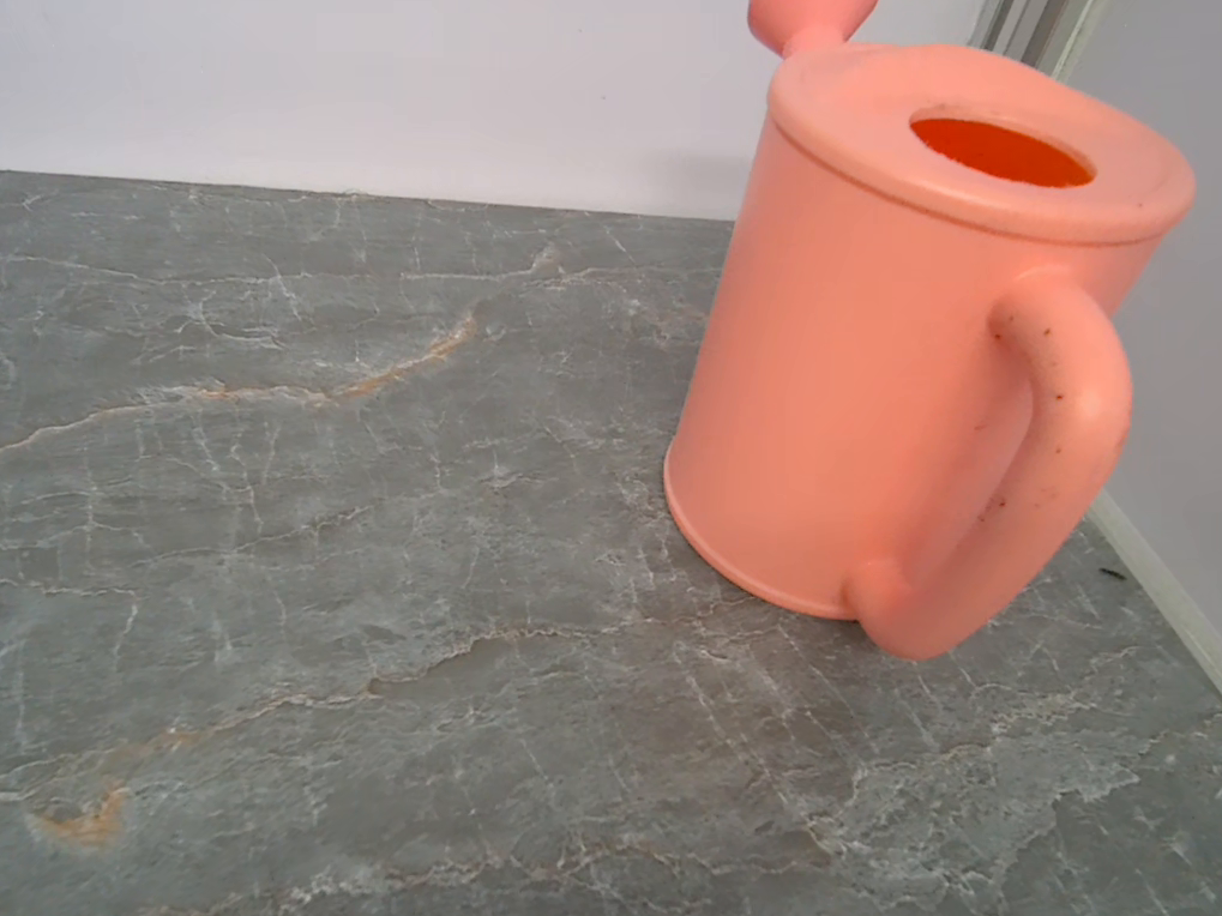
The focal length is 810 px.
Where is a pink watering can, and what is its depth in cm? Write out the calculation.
Position in the image: (915, 360)
Opposite edges: (728, 257), (1129, 368)
Size in the image = √((1129 - 728)² + (368 - 257)²) = 416 px
True size ≈ 9.1 cm
Depth = focal length × true size / size in the image = 810 × 9.1 / 416 = 17.7 cm
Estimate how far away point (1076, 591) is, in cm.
25.4
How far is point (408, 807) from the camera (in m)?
0.188
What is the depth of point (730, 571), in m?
0.242
